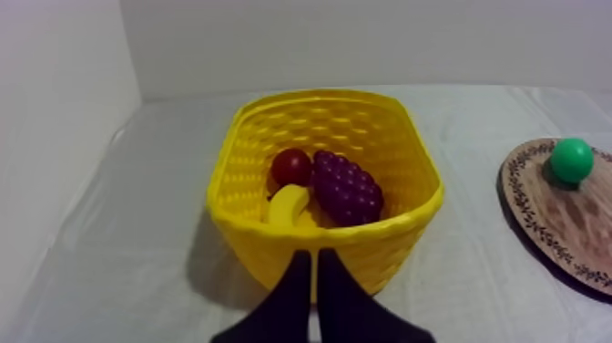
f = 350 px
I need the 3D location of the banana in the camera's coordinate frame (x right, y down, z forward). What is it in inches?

(-0.7, 1.1, 15.5)

